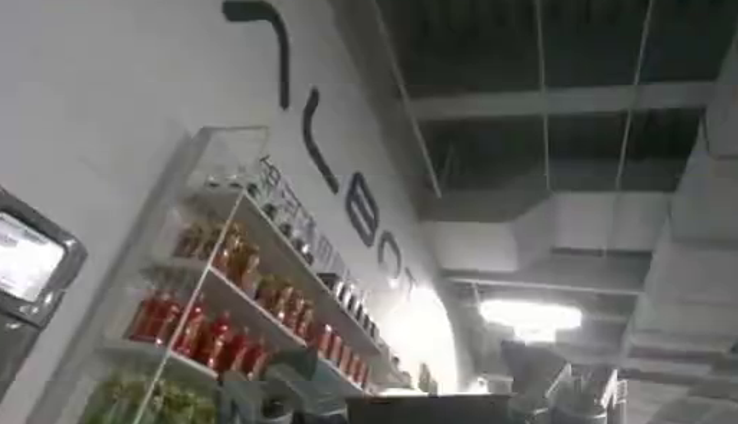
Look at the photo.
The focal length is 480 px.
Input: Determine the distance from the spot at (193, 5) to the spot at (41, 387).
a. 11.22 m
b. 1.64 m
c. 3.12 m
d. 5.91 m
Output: b. 1.64 m
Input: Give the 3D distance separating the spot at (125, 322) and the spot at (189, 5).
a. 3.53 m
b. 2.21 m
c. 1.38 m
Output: c. 1.38 m
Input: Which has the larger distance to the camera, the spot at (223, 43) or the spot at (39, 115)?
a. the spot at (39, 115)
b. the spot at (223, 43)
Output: b. the spot at (223, 43)
